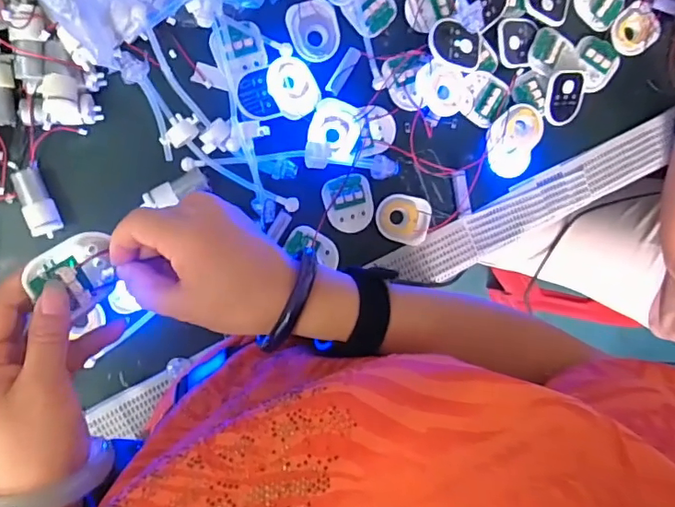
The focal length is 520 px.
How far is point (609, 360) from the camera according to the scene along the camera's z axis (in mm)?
311

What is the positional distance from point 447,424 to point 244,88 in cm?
37.7

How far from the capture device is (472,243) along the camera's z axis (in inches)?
22.76

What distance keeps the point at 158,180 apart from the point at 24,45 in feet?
0.511

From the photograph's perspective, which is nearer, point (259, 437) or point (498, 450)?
point (498, 450)

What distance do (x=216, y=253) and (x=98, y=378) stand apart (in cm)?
29.2

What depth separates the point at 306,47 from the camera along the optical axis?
511 mm

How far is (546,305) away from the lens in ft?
3.966

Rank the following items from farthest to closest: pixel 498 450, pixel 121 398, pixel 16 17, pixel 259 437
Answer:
pixel 121 398
pixel 16 17
pixel 259 437
pixel 498 450

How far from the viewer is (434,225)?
56.7 centimetres

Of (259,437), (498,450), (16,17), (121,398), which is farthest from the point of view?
(121,398)

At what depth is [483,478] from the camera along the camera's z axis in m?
0.212

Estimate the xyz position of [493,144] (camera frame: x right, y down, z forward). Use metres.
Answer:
(0.164, -0.117, 0.561)

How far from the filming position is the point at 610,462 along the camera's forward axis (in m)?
0.207

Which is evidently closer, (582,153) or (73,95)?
(73,95)

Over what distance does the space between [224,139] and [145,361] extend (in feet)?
0.768

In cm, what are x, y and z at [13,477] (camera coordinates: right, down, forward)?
(-17.2, 11.7, 27.5)

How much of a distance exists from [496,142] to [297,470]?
426 mm

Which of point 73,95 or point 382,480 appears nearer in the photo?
point 382,480

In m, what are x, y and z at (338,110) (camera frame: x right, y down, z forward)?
(0.000, -0.142, 0.512)

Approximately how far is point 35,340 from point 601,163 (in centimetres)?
58.0

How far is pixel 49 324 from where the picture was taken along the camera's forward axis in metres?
0.297

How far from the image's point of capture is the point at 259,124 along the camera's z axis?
1.630 feet
